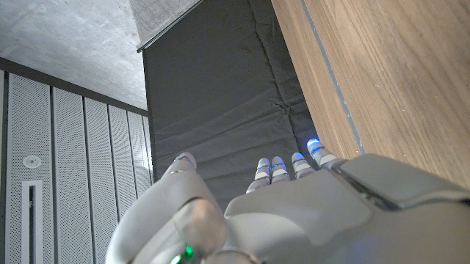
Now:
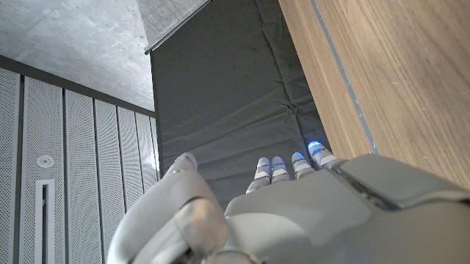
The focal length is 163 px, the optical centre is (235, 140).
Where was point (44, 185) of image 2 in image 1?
[31, 187]
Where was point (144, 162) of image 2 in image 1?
[136, 162]
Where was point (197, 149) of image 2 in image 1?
[191, 149]
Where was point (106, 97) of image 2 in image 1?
[96, 96]
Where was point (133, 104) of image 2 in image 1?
[125, 103]
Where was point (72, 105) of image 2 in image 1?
[60, 103]
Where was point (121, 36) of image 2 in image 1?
[112, 33]
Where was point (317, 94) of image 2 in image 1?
[309, 95]
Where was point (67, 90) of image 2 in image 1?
[55, 88]
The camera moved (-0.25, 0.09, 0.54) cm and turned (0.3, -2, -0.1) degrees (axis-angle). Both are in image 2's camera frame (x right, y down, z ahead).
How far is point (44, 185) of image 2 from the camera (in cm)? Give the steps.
Same point in image 1: (31, 187)
Lens distortion: small
With the camera's turn undone = (31, 187) rotated by (-0.3, 2, 0.1) degrees = (45, 186)
Disparity in x = 45 - 44 = 1 px, too small to triangulate
Depth ≈ 98.3 cm
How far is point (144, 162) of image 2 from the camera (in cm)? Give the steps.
Same point in image 1: (136, 162)
Lens distortion: small
With the camera's turn undone = (136, 162) rotated by (-0.3, 2, 0.1) degrees = (144, 162)
Disparity in x = 144 - 144 = 0 px, too small to triangulate
Depth ≈ 169.7 cm
